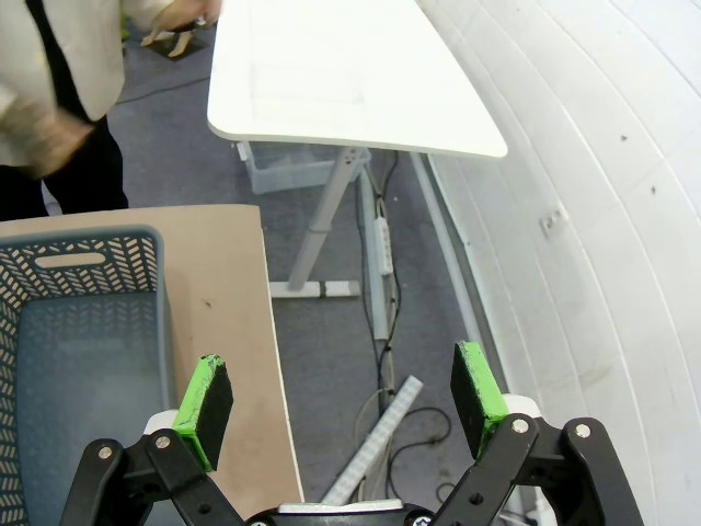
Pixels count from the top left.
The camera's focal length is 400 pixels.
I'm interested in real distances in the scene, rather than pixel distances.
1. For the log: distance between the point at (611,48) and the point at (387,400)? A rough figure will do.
~1.40 meters
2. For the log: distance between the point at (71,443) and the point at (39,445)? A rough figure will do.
~0.04 meters
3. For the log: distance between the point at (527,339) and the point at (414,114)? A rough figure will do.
~1.00 meters
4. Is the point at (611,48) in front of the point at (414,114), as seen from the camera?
no
